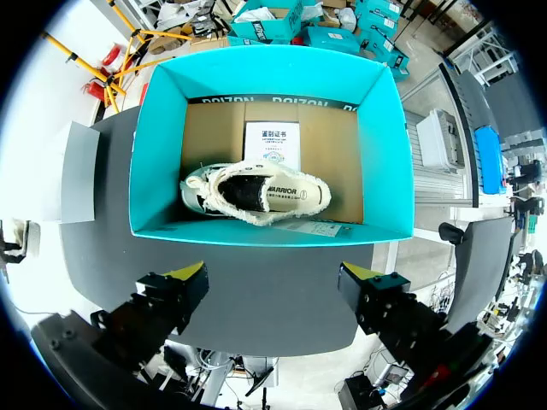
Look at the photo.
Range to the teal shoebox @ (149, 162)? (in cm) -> 23.3 cm from the camera.
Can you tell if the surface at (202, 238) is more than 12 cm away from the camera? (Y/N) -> Y
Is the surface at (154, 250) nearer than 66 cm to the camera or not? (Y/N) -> Y
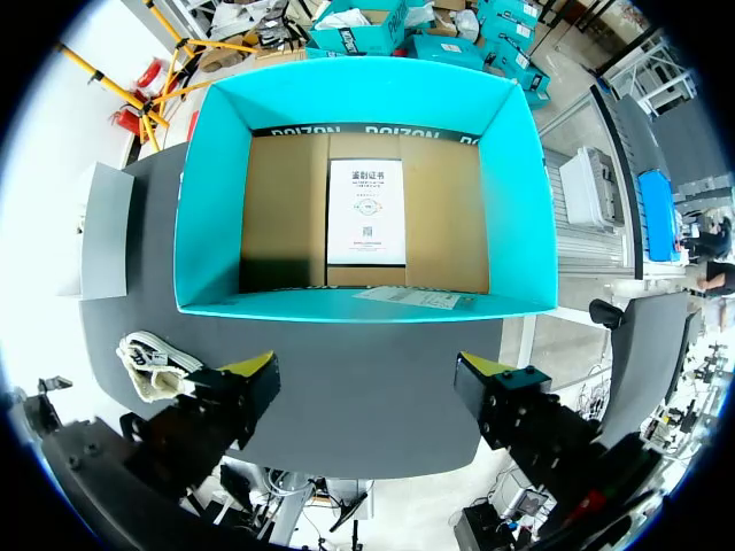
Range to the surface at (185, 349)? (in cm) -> 34.7 cm from the camera.
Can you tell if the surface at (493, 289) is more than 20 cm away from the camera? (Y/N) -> Y
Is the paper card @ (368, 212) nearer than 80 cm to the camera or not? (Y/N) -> Y
